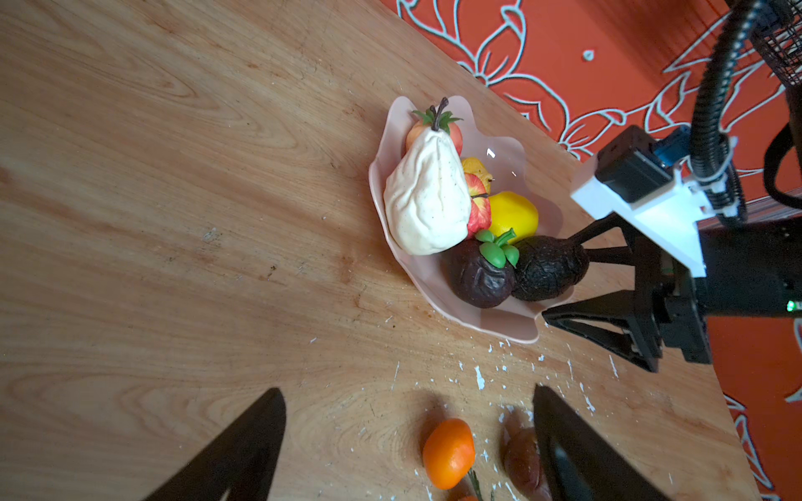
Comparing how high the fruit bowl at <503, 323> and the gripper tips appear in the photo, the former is higher.
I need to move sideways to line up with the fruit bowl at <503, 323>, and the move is 8.6 centimetres to the right.
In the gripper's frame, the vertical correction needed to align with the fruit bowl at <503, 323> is 8.3 centimetres down.
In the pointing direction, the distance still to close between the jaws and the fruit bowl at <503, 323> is 12.8 centimetres.
